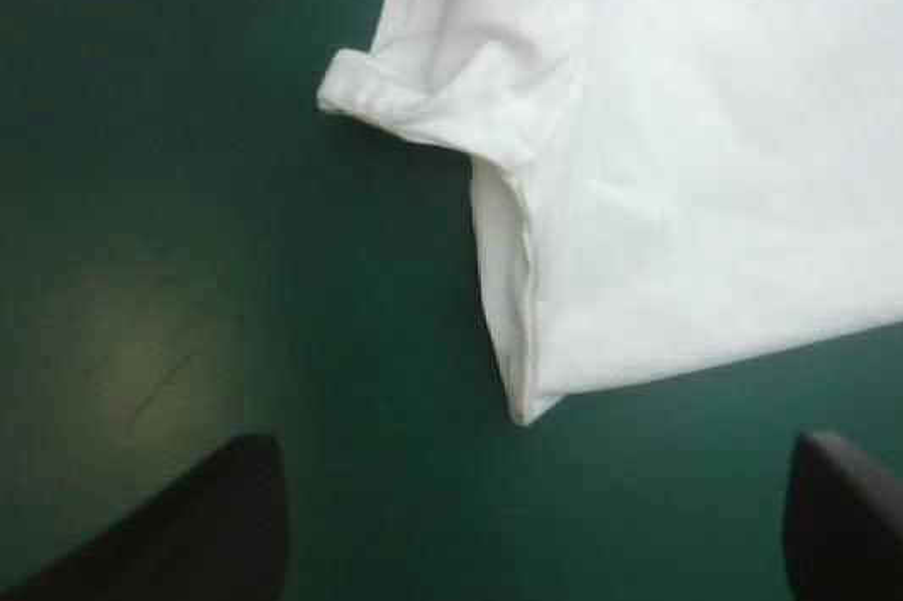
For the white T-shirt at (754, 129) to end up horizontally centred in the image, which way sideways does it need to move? left
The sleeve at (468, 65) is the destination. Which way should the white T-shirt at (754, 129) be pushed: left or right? left
